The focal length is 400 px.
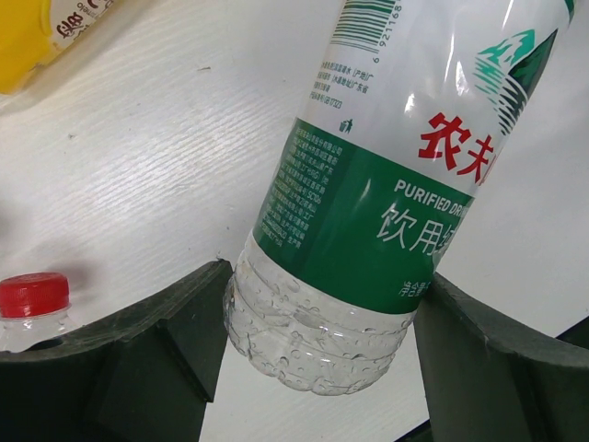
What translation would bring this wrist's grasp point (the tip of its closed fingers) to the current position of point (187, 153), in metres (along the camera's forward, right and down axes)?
(0.114, -0.078, -0.061)

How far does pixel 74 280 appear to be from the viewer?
0.265 meters

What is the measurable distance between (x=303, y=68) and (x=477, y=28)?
19.1 centimetres

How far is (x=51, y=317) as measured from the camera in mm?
230

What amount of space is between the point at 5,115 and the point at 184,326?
0.224 meters

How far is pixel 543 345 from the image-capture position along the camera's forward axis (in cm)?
7.0

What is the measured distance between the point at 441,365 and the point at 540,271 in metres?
0.257

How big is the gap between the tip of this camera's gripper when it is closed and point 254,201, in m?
0.131

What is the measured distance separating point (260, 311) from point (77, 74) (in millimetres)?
215

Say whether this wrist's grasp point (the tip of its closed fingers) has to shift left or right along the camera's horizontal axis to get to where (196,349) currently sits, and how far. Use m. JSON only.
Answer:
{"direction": "left", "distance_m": 0.037}

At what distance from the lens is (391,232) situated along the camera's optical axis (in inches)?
3.85

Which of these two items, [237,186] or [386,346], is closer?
[386,346]

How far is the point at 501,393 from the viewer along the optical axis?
0.204ft

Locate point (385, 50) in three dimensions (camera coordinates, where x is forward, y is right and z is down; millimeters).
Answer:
(92, 21, -40)

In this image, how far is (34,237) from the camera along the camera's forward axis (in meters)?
0.260

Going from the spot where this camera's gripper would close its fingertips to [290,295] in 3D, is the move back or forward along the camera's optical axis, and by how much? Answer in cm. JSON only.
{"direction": "back", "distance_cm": 4.1}

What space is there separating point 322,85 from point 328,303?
5.7 centimetres

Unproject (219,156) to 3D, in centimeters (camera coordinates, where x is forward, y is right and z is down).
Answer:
(26.6, -4.8, -4.2)

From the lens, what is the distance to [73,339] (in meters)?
0.081

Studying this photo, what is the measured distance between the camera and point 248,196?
0.886 ft

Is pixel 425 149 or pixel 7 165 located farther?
pixel 7 165

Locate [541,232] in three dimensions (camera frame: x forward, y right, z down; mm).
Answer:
(296, 195, 9)

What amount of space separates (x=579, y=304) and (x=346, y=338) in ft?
0.986

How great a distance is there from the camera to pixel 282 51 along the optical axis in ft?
0.861

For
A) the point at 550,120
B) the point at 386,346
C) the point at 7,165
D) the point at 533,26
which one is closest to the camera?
the point at 533,26

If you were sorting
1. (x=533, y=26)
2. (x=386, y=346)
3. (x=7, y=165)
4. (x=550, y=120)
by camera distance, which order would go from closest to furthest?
(x=533, y=26) → (x=386, y=346) → (x=7, y=165) → (x=550, y=120)

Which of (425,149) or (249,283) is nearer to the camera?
(425,149)
